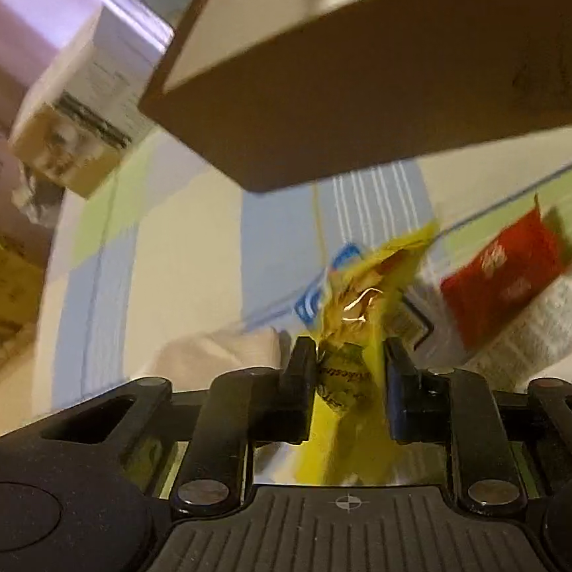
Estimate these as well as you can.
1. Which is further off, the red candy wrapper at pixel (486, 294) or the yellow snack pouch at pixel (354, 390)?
red candy wrapper
